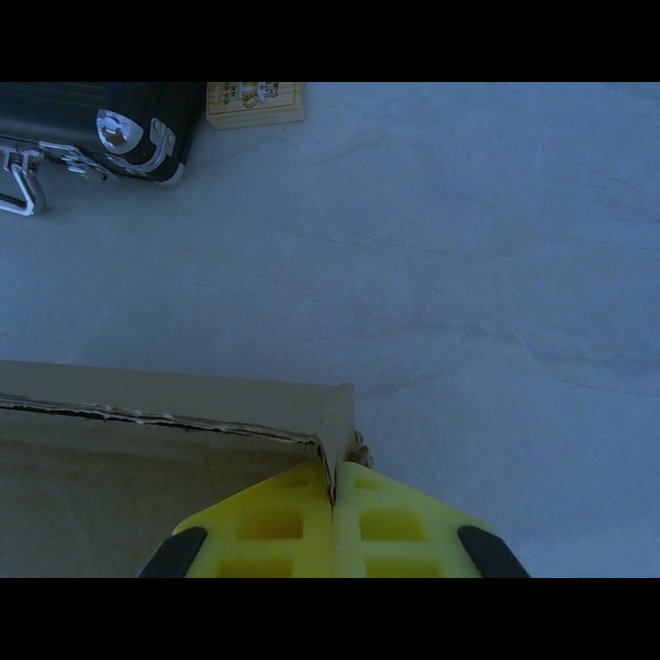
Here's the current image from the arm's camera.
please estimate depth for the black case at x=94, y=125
The depth of the black case at x=94, y=125 is 7.9 inches.

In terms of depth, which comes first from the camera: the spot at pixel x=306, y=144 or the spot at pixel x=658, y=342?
Of the spot at pixel x=306, y=144 and the spot at pixel x=658, y=342, the one in front from the camera's view is the spot at pixel x=658, y=342.

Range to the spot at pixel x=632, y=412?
The distance from the camera to the spot at pixel x=632, y=412 is 8.0 inches.

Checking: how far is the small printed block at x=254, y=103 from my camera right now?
In camera coordinates, the small printed block at x=254, y=103 has a depth of 9.5 inches.

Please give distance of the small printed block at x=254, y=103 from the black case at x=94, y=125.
A string stretched from the small printed block at x=254, y=103 to the black case at x=94, y=125 would measure 3.6 inches.

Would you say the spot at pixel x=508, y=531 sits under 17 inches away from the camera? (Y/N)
Y.

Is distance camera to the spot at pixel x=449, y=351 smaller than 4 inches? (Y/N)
N.

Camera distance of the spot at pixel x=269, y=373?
The z-distance from the camera to the spot at pixel x=269, y=373 is 9.5 inches.

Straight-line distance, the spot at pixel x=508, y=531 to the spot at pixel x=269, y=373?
The distance separating the spot at pixel x=508, y=531 and the spot at pixel x=269, y=373 is roughly 6.1 inches.

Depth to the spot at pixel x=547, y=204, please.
The spot at pixel x=547, y=204 sits 8.6 inches from the camera.

